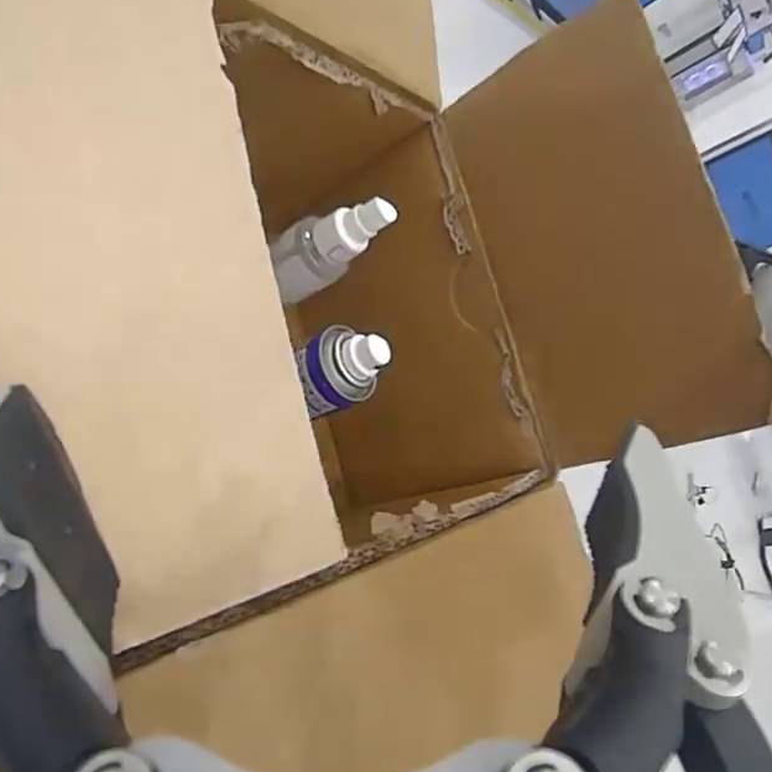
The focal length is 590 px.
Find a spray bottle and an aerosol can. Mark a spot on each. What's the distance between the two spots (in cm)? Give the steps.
Spray bottle: pixel (332, 238), depth: about 31.8 cm
Aerosol can: pixel (338, 368), depth: about 30.7 cm
Gap in the image plane: about 7.1 cm
Depth gap = 31.8 - 30.7 = 1.1 cm
Distance = sqrt(gap in the image plane^2 + depth gap^2) = sqrt(7.1^2 + 1.1^2) = 7.2 cm
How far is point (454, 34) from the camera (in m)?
2.647
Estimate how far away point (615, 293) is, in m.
0.323
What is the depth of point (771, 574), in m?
4.221
